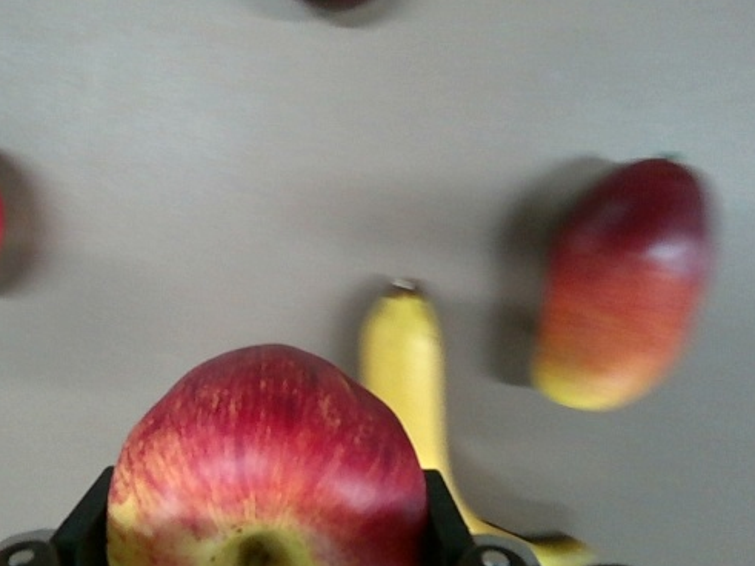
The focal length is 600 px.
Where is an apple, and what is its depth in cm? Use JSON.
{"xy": [268, 508], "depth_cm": 11.4}
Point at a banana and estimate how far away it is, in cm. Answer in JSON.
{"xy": [402, 343], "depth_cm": 28.4}
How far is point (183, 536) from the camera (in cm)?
11.5
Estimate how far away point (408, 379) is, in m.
0.285
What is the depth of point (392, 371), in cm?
28.6
